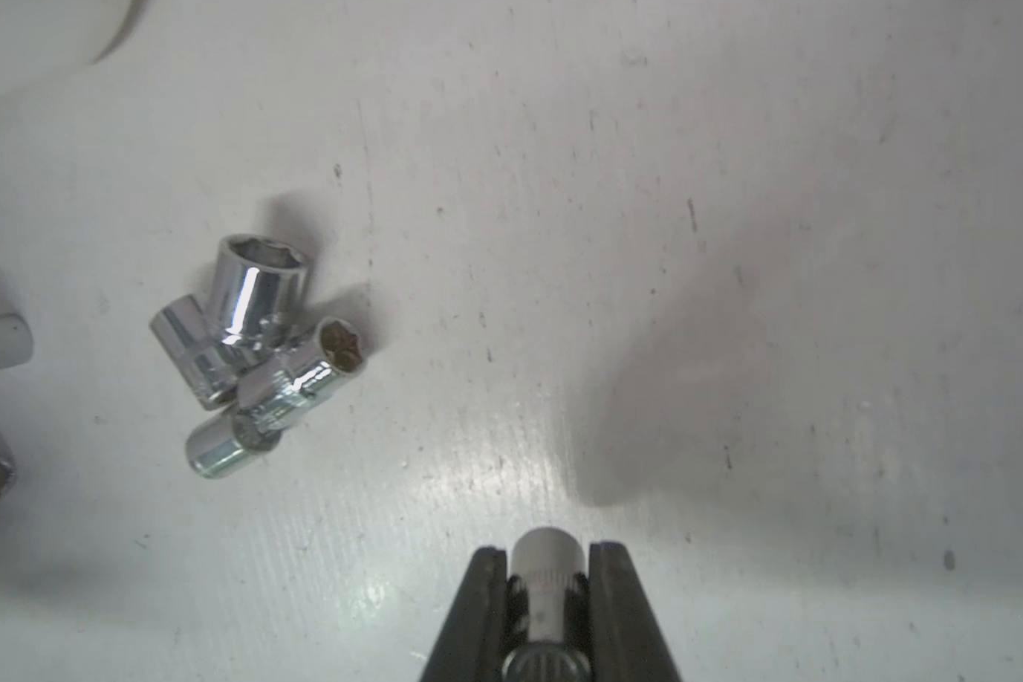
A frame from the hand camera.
required jaw opening for the short socket at [260, 269] (centimetres) ... 2.0
